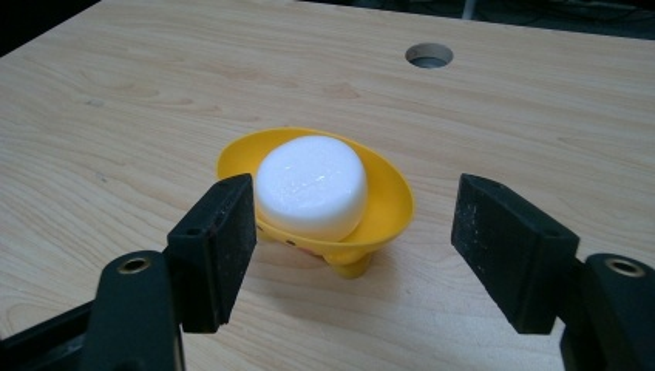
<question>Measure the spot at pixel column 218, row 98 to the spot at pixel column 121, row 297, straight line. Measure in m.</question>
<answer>It's about 0.323 metres.</answer>
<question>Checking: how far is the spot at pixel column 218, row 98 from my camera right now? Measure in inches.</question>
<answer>It's about 13.8 inches away.</answer>
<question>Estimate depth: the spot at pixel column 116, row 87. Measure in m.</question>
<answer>Roughly 0.384 metres from the viewpoint.</answer>
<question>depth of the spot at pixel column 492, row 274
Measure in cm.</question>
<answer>8.4 centimetres from the camera.</answer>
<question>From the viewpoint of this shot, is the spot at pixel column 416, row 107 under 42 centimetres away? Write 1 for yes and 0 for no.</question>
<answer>1</answer>
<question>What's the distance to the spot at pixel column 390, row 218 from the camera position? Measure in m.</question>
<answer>The camera is 0.191 metres from the spot at pixel column 390, row 218.</answer>
